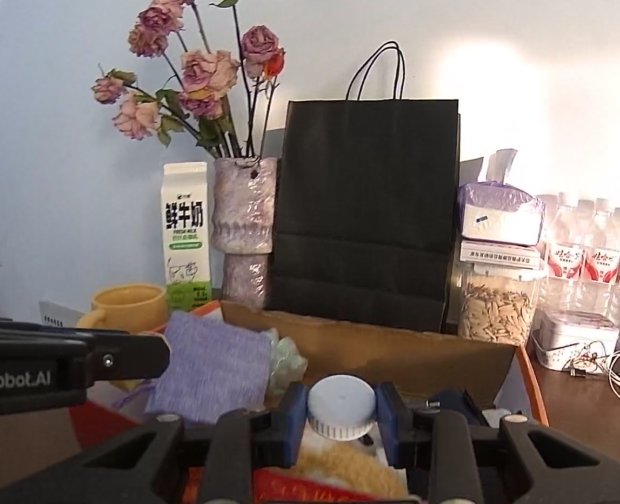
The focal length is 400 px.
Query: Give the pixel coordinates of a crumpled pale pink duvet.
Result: There isn't a crumpled pale pink duvet in this view.
